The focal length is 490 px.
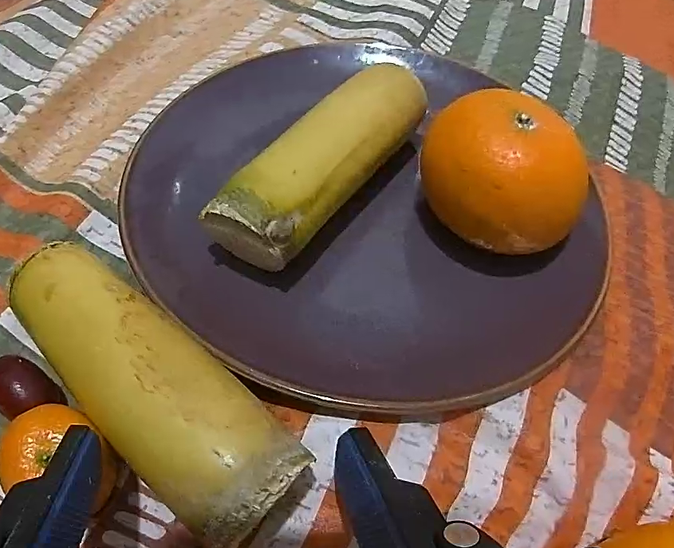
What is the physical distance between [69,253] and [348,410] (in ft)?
0.309

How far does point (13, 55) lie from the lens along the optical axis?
0.832ft

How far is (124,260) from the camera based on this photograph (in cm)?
17.2

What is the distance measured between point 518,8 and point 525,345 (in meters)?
0.285

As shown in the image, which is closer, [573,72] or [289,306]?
[289,306]

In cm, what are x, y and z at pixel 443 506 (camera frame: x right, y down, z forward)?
(3.2, 6.1, 12.0)

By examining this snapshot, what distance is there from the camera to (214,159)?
19.3cm

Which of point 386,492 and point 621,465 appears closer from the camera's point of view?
point 386,492

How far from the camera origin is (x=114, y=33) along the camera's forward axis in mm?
229

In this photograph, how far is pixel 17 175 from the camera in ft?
0.614

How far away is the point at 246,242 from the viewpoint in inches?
6.10

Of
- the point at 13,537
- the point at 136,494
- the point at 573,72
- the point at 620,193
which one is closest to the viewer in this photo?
the point at 13,537

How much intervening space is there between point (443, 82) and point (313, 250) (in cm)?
11.7

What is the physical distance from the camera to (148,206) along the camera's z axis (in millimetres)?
173

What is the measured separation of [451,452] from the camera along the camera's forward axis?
129 millimetres

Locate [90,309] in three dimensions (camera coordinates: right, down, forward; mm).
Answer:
(-64, 9, 117)

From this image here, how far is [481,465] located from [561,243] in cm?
9.2

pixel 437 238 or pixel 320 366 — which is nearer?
pixel 320 366

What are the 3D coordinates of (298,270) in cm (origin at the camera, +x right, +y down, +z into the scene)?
(-1.3, -0.1, 16.8)

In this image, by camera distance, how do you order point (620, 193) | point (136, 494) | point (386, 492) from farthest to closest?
1. point (620, 193)
2. point (136, 494)
3. point (386, 492)

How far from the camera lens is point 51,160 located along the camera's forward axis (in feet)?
0.647

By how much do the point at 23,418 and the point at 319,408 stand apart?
0.083 meters
